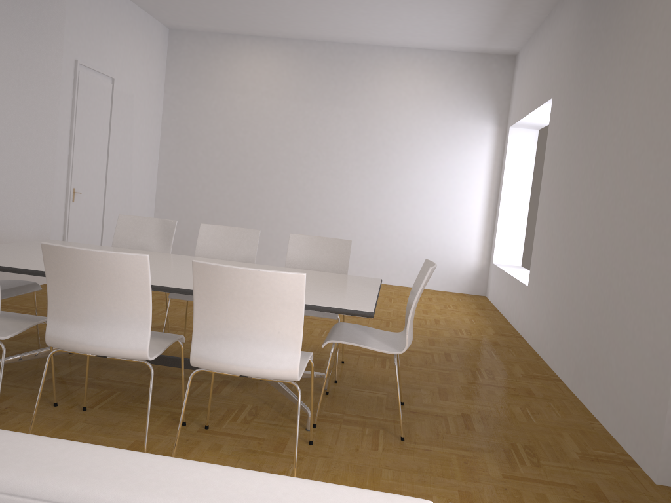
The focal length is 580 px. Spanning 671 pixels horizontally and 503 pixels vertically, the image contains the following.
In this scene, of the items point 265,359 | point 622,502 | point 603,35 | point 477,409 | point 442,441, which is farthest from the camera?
point 603,35

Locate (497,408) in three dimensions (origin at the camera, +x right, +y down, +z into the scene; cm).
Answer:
(104, 109, 373)

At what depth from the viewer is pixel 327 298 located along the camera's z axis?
2970 millimetres

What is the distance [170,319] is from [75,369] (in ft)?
5.08

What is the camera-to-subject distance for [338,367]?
4.26 metres

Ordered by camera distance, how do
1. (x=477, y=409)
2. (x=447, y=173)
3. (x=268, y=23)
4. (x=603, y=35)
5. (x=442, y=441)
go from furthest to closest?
(x=447, y=173) → (x=268, y=23) → (x=603, y=35) → (x=477, y=409) → (x=442, y=441)

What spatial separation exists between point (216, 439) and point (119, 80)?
6.03m

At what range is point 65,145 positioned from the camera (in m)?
6.52

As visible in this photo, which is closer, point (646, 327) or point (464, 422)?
point (646, 327)

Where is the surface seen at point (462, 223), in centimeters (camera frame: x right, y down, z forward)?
(187, -24, 855)

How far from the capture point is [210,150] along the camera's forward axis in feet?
29.2

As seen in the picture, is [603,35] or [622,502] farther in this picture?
[603,35]

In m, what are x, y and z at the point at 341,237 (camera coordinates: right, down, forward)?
(0.08, -0.03, 8.77)

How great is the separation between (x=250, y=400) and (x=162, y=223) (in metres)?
1.75

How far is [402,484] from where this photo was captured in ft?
8.51

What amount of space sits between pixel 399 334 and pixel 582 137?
8.04 ft

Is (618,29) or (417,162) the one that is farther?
(417,162)

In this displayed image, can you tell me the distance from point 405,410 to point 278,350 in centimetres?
141

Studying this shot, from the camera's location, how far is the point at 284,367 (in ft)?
7.95

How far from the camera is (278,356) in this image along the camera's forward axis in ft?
7.94

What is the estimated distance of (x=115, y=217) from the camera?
7833 mm

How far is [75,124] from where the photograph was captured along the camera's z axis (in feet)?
21.8

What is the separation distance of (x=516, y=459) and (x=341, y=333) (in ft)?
3.69
